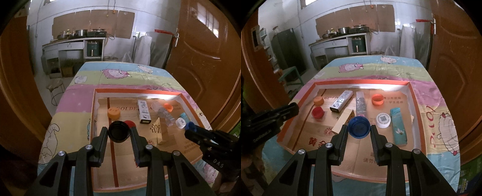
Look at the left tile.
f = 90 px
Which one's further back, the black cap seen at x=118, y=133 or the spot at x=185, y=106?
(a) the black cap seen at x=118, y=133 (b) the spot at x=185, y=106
(b)
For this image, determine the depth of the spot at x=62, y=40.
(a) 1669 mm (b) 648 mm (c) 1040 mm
(c)
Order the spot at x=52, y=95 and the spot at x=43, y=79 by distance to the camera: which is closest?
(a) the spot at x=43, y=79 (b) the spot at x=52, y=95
(b)
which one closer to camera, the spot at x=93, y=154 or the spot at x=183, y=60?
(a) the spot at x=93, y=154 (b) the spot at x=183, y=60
(a)
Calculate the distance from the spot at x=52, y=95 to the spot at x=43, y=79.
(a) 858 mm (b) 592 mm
(a)
